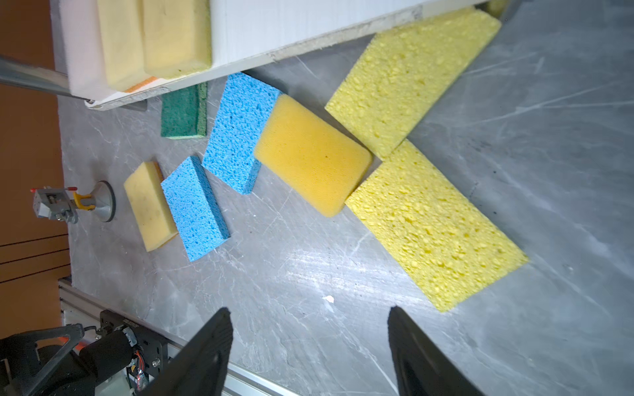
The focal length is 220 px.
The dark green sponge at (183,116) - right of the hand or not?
no

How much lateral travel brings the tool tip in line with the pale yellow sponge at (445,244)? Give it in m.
0.113 to the right

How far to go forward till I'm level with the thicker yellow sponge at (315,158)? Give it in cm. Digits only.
14.2

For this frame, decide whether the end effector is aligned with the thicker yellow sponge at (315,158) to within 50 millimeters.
yes

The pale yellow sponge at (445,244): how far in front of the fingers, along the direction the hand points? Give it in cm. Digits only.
8.1

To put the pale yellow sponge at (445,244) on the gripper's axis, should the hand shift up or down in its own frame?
down

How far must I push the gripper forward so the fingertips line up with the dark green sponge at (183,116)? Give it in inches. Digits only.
9.6

